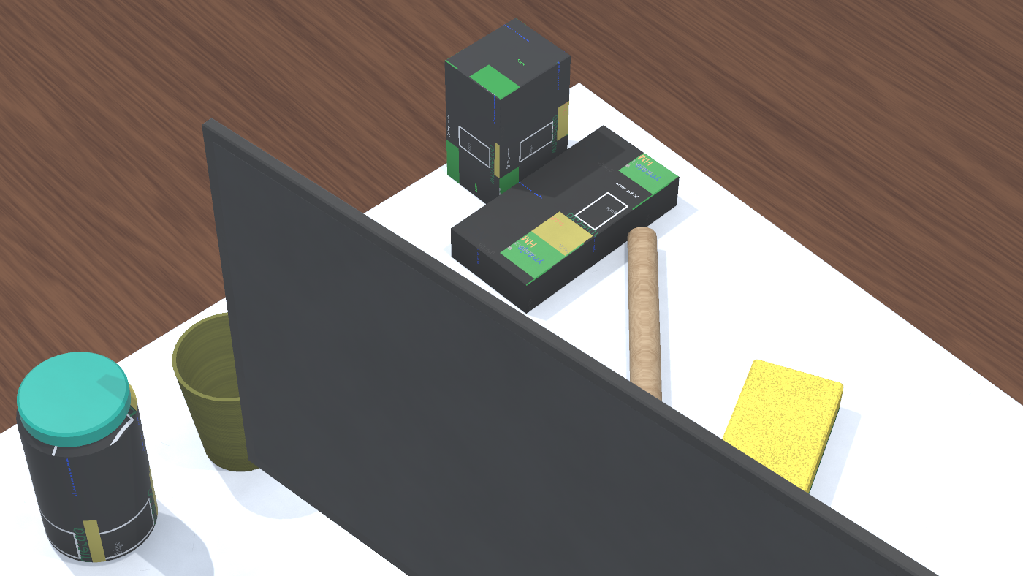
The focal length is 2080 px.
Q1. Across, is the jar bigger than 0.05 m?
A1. Yes.

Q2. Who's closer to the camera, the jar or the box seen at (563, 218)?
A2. The jar.

